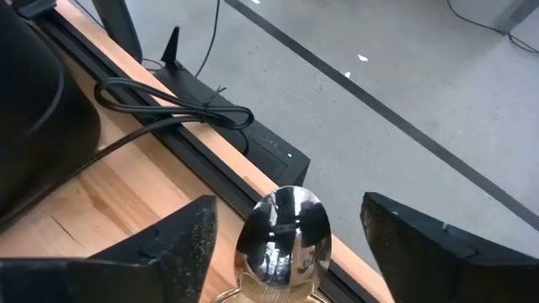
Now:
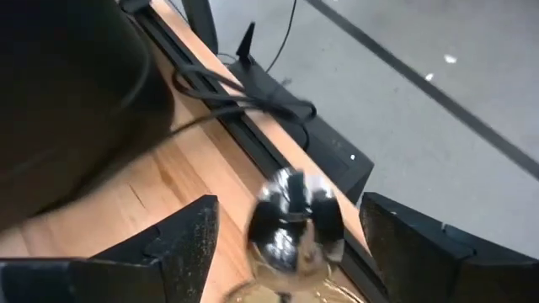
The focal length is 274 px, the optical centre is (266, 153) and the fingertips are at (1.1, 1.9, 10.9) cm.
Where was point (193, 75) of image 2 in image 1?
[119, 88]
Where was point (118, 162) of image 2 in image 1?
[37, 191]
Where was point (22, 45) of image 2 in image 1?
out of view
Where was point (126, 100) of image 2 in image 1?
[44, 117]
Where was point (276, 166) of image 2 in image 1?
[220, 175]
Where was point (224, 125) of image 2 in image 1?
[160, 139]
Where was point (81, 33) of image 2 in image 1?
out of view
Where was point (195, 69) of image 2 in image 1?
[121, 81]
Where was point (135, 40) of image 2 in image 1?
[44, 52]
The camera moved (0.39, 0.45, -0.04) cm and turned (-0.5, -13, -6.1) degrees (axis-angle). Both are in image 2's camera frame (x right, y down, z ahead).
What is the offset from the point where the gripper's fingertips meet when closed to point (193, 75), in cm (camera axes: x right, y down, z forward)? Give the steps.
Match in image 1: (119, 88)
Lens distortion: small
Without the rotation = (119, 88) rotated by (0.5, 13, 6.1) degrees = (198, 80)
Shift in x = 198 - 193 = 5 px, too small to triangulate
Depth by eye ≈ 24.0 cm
Right of the camera = (x - centre x) · depth / focal length = (193 - 266) · 24.0 / 274 = -6.4 cm
Down from the camera = (y - centre y) · depth / focal length = (75 - 153) · 24.0 / 274 = -6.8 cm
From the fingertips = (right, down, depth) - fingertips = (-6.4, -6.8, 24.0) - (1.1, 1.9, 10.9) = (-7.5, -8.7, 13.1) cm
Between the fingers? no
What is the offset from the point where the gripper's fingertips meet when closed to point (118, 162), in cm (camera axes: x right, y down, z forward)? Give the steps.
Match in image 1: (37, 191)
Lens distortion: small
Without the rotation = (37, 191) rotated by (0.5, 13, 6.1) degrees = (125, 165)
Shift in x = 125 - 118 = 7 px, too small to triangulate
Depth by eye ≈ 22.0 cm
Right of the camera = (x - centre x) · depth / focal length = (118 - 266) · 22.0 / 274 = -11.9 cm
Down from the camera = (y - centre y) · depth / focal length = (162 - 153) · 22.0 / 274 = 0.7 cm
From the fingertips = (right, down, depth) - fingertips = (-11.9, 0.7, 22.0) - (1.1, 1.9, 10.9) = (-13.0, -1.2, 11.1) cm
Between the fingers? no
